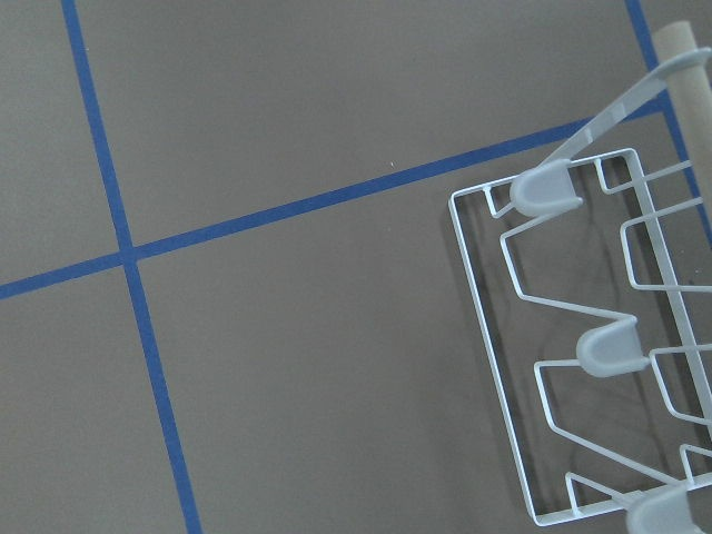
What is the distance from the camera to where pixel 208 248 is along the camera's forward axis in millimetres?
376

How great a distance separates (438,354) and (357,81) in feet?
0.677

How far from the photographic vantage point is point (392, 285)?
367mm

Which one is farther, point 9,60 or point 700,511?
point 9,60

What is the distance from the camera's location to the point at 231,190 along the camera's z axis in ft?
1.241

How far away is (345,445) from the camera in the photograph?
1.183 ft

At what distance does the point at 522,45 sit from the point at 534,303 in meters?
0.188

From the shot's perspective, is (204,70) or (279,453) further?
(204,70)

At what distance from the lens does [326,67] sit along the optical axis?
1.253 ft

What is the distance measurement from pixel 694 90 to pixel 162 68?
0.345m

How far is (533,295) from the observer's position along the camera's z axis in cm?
36.2

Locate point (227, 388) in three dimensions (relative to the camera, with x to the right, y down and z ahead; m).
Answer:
(-0.091, 0.085, 0.367)

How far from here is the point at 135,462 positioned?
367 millimetres

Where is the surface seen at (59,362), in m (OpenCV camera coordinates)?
(-0.215, 0.068, 0.375)

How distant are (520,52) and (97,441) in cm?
41.4

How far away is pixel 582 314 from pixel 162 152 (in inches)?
12.75

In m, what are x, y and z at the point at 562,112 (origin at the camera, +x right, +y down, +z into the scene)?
(0.148, -0.112, 0.371)

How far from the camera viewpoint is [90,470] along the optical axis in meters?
0.368

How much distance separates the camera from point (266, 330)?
36.9cm

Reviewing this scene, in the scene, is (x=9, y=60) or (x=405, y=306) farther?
(x=9, y=60)

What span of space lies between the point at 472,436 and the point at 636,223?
0.188 m
